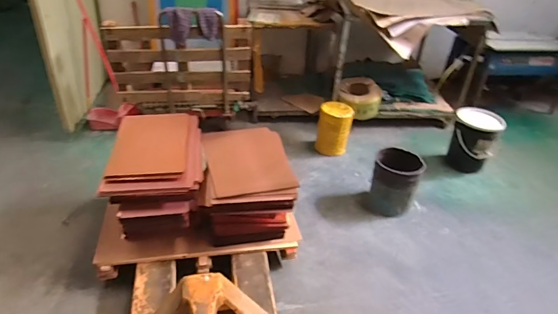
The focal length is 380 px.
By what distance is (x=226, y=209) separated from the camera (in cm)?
162.2

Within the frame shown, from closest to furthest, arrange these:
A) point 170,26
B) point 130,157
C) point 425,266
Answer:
point 130,157
point 425,266
point 170,26

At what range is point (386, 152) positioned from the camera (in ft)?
7.48

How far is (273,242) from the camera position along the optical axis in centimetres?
181.8

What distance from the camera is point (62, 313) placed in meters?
1.57

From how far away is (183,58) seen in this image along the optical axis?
2.54 m

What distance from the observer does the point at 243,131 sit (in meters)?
2.05

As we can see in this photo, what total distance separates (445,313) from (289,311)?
0.72 metres

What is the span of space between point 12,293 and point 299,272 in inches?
50.95

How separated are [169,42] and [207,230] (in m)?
1.36

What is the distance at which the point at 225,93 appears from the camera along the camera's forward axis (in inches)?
108.74

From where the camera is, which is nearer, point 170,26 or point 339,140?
point 170,26

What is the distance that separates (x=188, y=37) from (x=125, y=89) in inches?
25.99

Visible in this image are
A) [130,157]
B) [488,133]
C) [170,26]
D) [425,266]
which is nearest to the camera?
[130,157]

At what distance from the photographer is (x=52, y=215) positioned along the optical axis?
212.7cm

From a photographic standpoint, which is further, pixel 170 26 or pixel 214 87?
pixel 214 87

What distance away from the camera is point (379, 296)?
1.76m

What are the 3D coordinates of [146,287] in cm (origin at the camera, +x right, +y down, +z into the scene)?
(-54.9, 53.8, 156.2)

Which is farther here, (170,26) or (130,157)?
(170,26)

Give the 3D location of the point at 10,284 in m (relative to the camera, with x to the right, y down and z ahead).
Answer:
(-1.208, 0.575, 1.703)

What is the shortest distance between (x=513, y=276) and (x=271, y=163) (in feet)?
4.67

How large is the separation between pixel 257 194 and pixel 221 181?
6.81 inches

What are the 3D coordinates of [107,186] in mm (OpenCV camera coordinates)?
(-679, 118, 1494)
